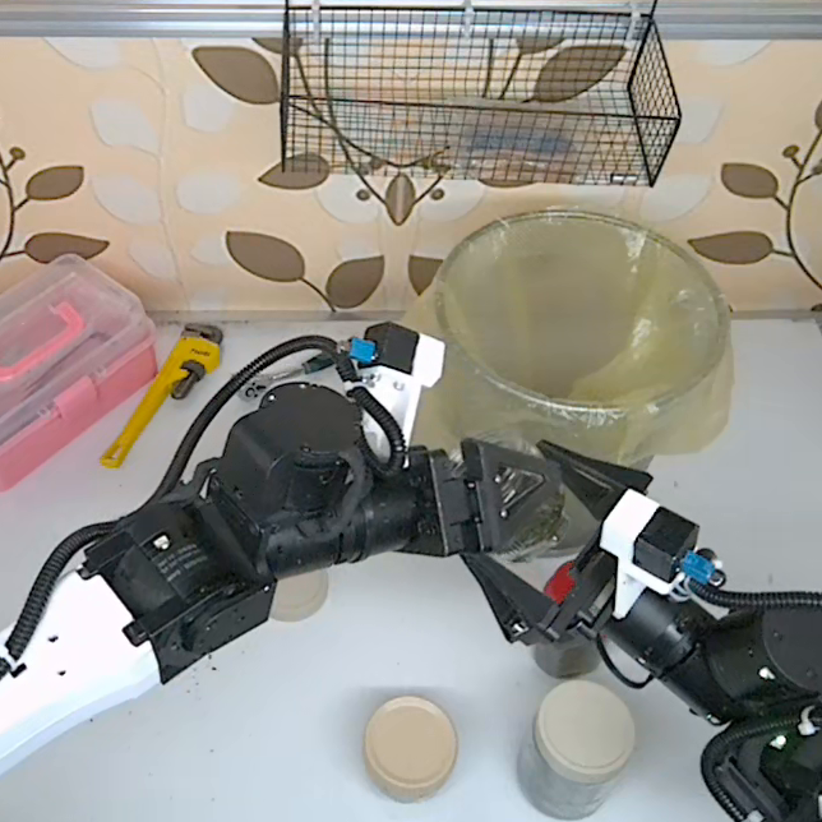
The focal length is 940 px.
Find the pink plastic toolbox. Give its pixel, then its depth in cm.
(8, 387), 101.4 cm
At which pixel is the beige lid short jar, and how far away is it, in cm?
(411, 749), 81.1 cm
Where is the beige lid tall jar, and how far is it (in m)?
(582, 732), 0.760 m
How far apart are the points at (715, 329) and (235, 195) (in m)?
0.568
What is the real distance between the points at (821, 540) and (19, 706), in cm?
89.2
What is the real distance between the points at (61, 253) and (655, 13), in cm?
70.4
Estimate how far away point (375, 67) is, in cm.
95.9
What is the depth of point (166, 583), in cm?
49.1
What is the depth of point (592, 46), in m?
0.940
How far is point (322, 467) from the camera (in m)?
0.494
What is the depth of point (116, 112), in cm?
103.5
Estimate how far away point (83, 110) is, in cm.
103.1
